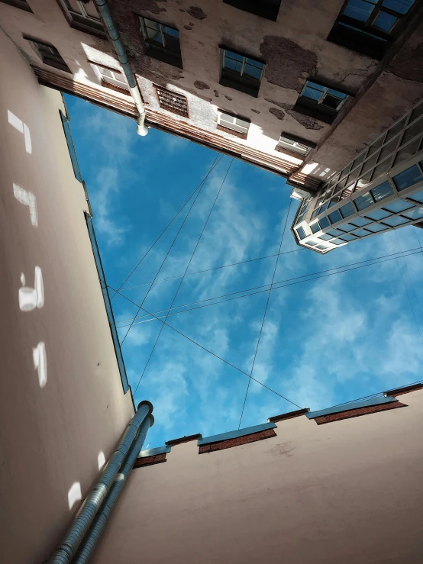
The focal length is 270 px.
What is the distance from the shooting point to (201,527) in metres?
6.97

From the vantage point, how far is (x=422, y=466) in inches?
257

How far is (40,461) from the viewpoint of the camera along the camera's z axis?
5.89 metres

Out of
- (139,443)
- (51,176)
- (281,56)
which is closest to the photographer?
(281,56)

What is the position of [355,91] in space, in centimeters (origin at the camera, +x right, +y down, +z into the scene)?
(430, -570, 806)

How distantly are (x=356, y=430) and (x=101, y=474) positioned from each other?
8.49m

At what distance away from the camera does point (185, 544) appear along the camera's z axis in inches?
262

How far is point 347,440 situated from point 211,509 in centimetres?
454

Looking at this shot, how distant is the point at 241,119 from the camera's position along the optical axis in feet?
35.6

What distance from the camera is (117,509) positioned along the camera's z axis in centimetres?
859

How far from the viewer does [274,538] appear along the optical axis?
614 centimetres

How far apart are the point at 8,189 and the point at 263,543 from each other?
10131 mm

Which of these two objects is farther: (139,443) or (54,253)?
(139,443)

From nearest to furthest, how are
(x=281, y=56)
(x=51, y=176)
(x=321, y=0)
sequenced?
(x=321, y=0)
(x=281, y=56)
(x=51, y=176)

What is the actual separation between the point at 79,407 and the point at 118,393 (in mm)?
3592

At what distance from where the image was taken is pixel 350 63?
7.28m

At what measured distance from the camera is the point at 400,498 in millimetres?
5977

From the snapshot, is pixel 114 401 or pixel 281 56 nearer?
pixel 281 56

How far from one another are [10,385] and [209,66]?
10.5 metres

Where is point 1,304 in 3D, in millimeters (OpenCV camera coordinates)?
(-4153, 439, 5348)

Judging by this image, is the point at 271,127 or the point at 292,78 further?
the point at 271,127

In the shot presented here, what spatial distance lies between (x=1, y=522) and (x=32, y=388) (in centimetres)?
225

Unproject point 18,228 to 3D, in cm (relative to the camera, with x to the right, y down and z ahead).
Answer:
(-466, -129, 652)
